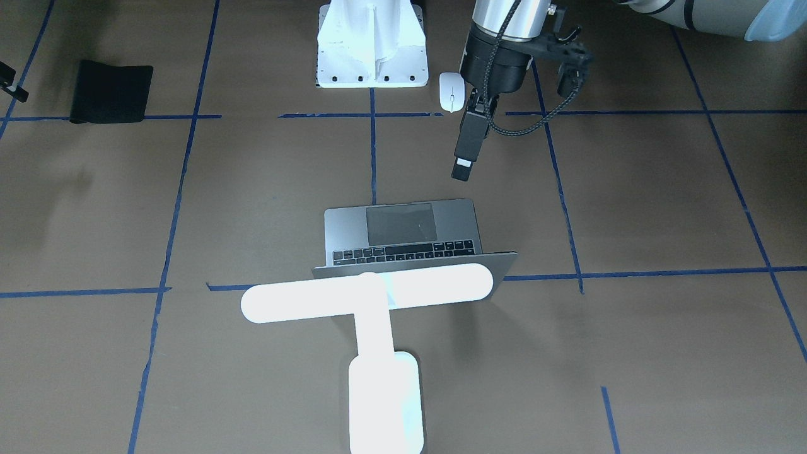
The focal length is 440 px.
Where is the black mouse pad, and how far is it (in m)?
(103, 94), 0.982 m
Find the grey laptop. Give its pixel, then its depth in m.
(362, 239), 0.861 m
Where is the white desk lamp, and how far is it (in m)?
(386, 386), 0.435 m
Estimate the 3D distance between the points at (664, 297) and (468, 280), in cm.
57.3
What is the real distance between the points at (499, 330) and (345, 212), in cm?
37.7
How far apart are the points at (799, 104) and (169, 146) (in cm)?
148.6
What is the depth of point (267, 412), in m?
0.736
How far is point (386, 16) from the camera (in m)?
0.946
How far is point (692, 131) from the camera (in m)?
1.018
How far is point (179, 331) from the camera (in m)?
0.785
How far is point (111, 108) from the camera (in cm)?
97.0
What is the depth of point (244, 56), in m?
1.058
